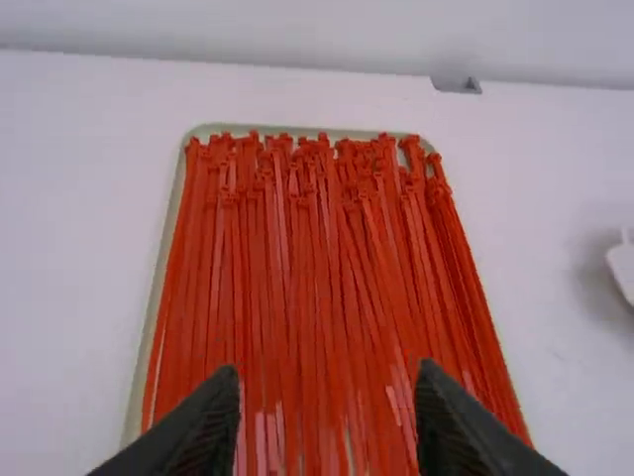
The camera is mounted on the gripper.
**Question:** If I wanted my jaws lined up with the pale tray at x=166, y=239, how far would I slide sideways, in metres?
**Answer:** left 0.130 metres

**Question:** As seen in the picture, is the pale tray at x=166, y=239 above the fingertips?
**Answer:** yep

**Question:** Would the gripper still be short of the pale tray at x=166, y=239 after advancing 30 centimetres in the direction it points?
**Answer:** nope

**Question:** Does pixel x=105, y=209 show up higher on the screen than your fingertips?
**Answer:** yep

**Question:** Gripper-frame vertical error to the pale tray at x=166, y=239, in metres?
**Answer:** down 0.064 metres

